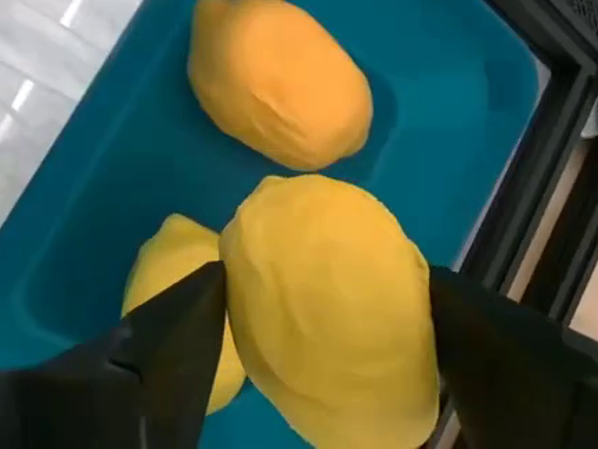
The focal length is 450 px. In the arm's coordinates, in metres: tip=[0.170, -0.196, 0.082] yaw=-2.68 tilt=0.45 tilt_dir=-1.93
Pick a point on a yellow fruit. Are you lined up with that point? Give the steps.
Yellow fruit: at (325, 302)
Where the gripper would land: (329, 279)
Error right in the picture ≈ -0.010 m
Error up in the picture ≈ 0.000 m
Picture right, in the arm's axes = (cos(yaw), sin(yaw)) = (cos(-2.68), sin(-2.68)) = (-0.895, -0.445)
Picture up, in the arm's axes = (-sin(yaw), cos(yaw)) = (0.445, -0.895)
Move = error right × picture right + error up × picture up = -0.010 × (-0.895, -0.445) + 0.000 × (0.445, -0.895) = (0.009, 0.004) m
Goal = tip + move = (0.170, -0.196) + (0.009, 0.004) = (0.179, -0.192) m
Length of the move = √(0.009² + 0.004²) = 0.010 m
Lined up (within 0.02 m)? 0.010 < 0.02, so yes
